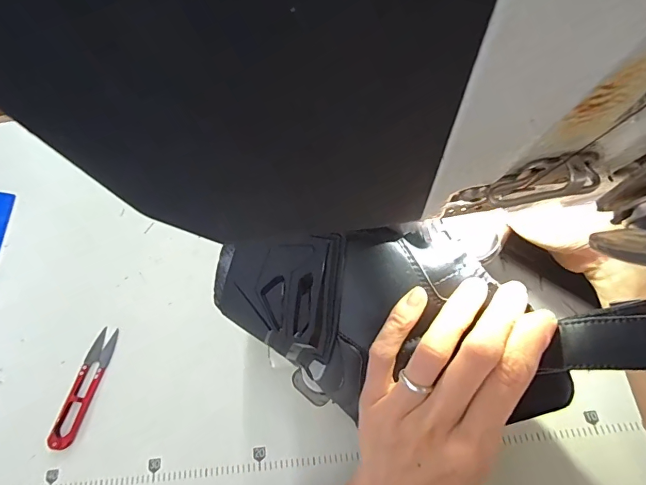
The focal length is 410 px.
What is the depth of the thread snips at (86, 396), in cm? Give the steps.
Edges: (117, 328), (59, 451)
Real size ≈ 14.2 cm
Size in the image = √((117 − 59)² + (451 − 328)²) = 136 px
Depth = focal length × real size / size in the image = 410 × 14.2 / 136 = 42.8 cm
